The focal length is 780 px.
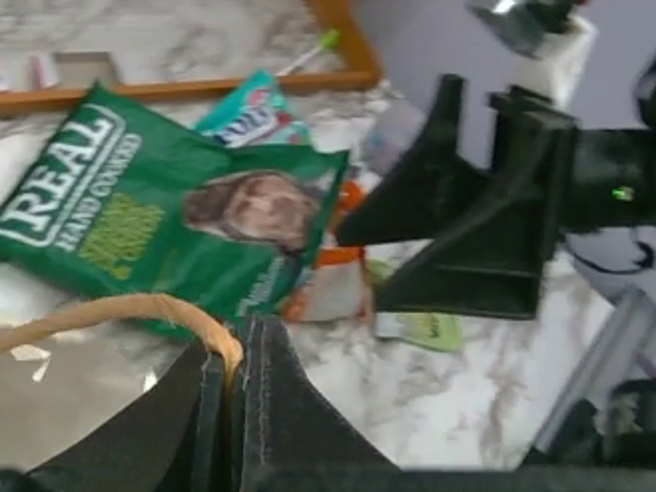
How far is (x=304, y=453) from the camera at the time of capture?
81 mm

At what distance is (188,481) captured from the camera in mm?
72

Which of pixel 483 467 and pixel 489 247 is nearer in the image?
pixel 489 247

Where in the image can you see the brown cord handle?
(62, 325)

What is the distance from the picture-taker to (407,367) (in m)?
0.691

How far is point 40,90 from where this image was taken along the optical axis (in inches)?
24.65

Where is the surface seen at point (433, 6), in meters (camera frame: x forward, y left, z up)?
(0.877, -0.117, 0.267)

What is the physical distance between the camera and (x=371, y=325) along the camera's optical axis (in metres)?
0.694

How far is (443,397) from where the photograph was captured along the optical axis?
2.271 ft

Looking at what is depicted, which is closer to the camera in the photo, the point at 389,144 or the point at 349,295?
the point at 349,295

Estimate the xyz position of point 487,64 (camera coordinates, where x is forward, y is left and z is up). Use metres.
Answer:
(0.874, -0.175, 0.201)

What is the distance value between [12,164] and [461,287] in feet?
1.276

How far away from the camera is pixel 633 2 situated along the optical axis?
2.498 feet

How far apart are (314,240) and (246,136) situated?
0.531 feet

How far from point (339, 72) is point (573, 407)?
410 mm

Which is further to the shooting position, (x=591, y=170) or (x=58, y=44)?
(x=58, y=44)

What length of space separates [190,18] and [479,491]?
825 mm

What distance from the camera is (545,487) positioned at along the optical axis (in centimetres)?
3.3
